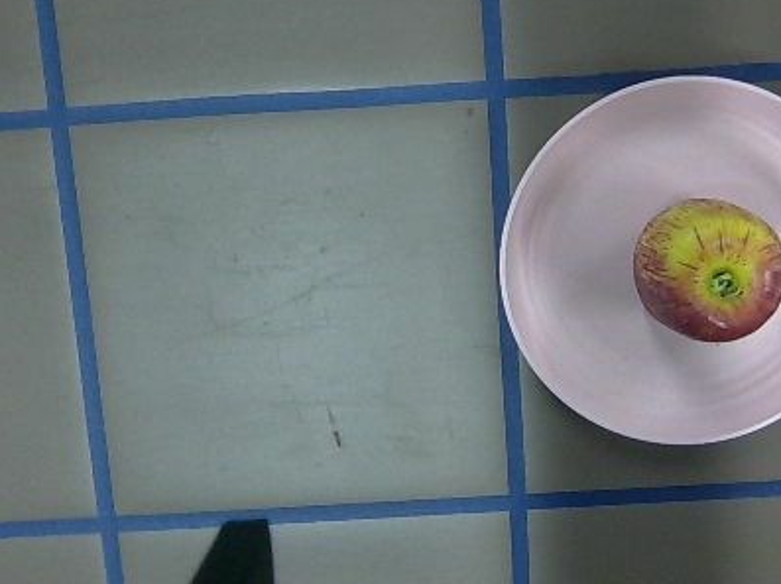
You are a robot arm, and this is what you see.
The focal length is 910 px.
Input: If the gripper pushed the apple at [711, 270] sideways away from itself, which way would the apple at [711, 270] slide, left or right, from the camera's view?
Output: Right
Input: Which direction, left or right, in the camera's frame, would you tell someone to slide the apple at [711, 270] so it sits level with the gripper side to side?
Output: Left
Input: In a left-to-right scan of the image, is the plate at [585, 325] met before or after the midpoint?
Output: After
